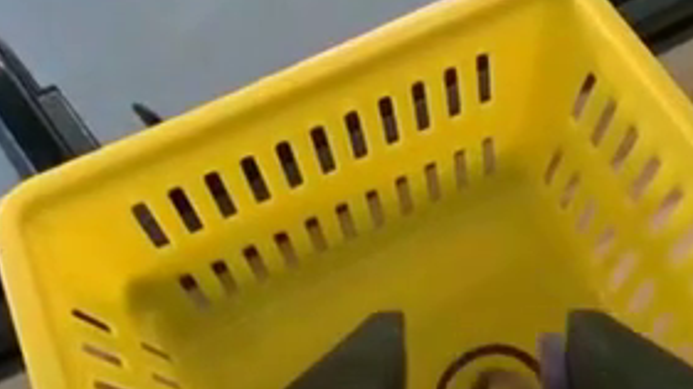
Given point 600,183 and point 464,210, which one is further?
point 464,210

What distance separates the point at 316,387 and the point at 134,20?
4.357 ft

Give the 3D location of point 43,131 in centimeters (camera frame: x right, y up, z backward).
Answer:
(-6.1, 1.3, -16.8)

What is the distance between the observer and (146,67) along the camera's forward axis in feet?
4.21

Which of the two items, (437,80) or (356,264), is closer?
(437,80)

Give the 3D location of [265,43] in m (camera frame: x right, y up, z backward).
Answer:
(-0.124, 0.237, -1.277)

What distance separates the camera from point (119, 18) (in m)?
1.34

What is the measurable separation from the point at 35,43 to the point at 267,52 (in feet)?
1.24

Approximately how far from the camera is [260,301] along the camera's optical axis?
17.9 centimetres

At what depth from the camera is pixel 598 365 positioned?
88 mm

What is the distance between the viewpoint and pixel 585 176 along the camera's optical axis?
0.16 meters

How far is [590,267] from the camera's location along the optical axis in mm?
171

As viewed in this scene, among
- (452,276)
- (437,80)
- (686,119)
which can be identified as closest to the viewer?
(686,119)

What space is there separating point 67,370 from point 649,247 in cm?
10.4

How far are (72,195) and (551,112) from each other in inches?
3.68

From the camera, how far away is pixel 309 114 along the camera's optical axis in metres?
0.15

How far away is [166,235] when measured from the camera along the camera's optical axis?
15.9 cm

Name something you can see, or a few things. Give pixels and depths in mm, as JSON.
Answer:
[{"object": "yellow basket", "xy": [366, 183], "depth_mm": 168}]
